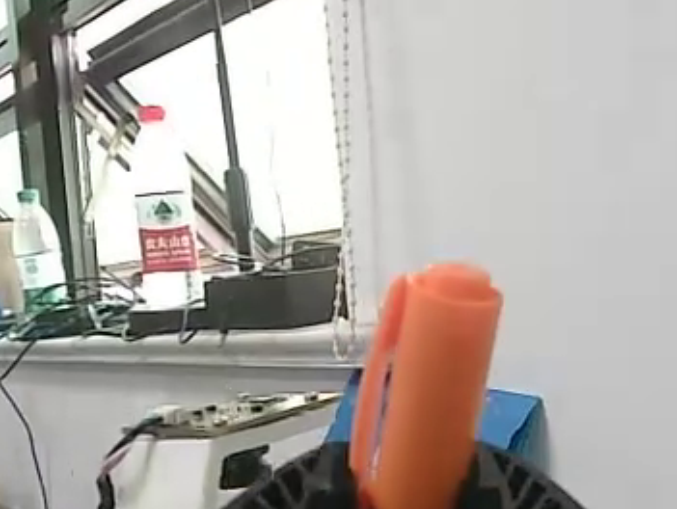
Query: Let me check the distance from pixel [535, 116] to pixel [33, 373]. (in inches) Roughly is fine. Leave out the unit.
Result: 34
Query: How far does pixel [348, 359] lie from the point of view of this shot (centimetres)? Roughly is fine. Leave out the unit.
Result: 67
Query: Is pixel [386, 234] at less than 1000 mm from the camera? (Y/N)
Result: Y
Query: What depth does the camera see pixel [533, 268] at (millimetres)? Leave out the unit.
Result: 567
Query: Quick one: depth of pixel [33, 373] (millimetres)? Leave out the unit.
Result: 1194
